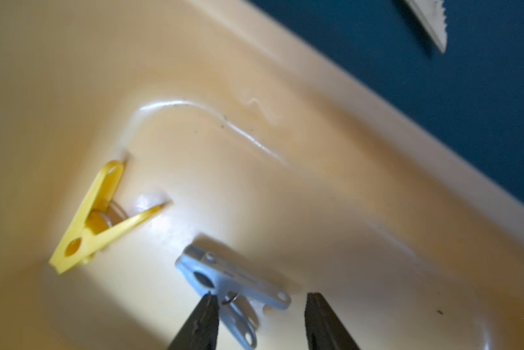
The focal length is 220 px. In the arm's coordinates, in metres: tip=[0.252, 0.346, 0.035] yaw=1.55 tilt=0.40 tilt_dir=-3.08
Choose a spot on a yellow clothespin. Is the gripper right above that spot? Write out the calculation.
Yellow clothespin: pixel (89, 234)
Going straight down, the gripper lands at: (261, 298)
Offset right in the image ≈ -0.085 m
Offset up in the image ≈ 0.027 m
Image right, in the arm's axes = (cos(yaw), sin(yaw)) = (cos(1.55), sin(1.55)) = (0.021, 1.000)
Image up, in the arm's axes = (-sin(yaw), cos(yaw)) = (-1.000, 0.021)
Move = offset right × image right + offset up × image up = -0.085 × (0.021, 1.000) + 0.027 × (-1.000, 0.021) = (-0.029, -0.084) m
Target = tip + move = (0.252, 0.346) + (-0.029, -0.084) = (0.223, 0.262) m
Distance to move = √((-0.029)² + (-0.084)²) = 0.089 m
Lined up (within 0.02 m)? 0.089 ≥ 0.02, so no
